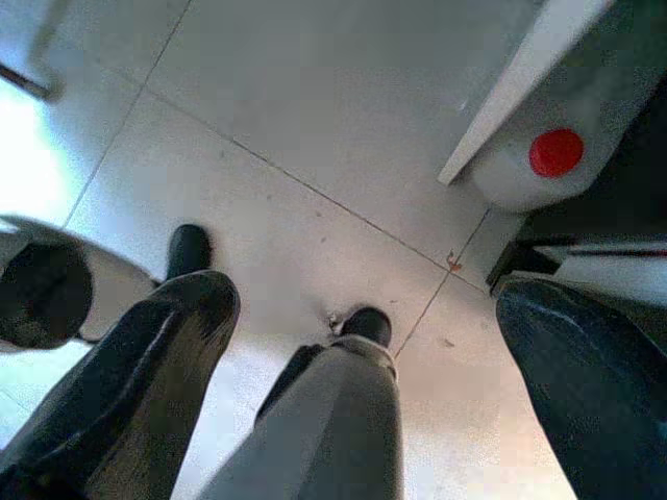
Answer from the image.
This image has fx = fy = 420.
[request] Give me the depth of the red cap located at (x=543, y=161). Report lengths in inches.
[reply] 17.5 inches
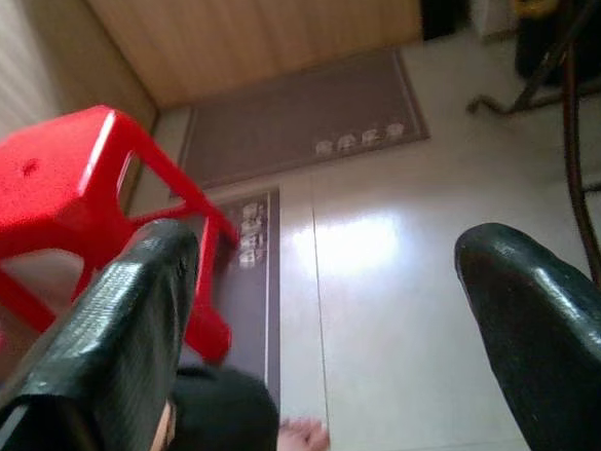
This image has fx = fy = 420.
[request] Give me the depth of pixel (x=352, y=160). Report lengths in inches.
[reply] 42.1 inches
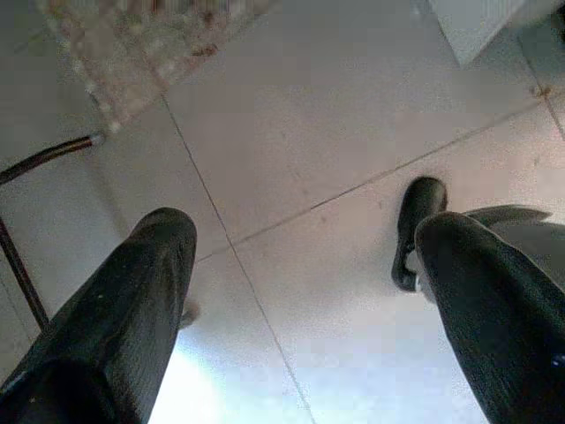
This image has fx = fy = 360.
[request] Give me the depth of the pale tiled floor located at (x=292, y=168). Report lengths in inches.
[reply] 25.0 inches
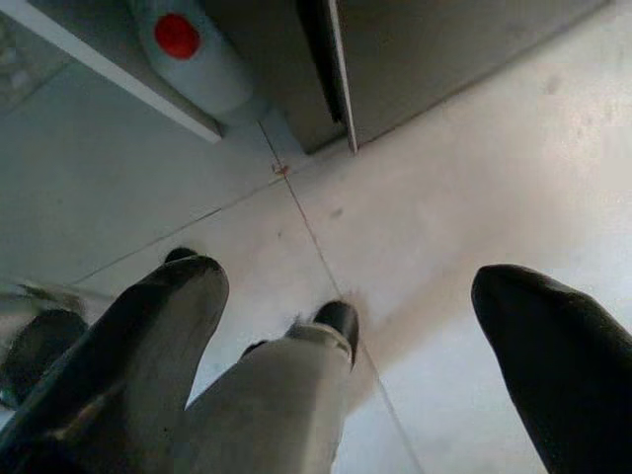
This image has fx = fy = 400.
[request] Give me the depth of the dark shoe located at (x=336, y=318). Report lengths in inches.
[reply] 22.5 inches
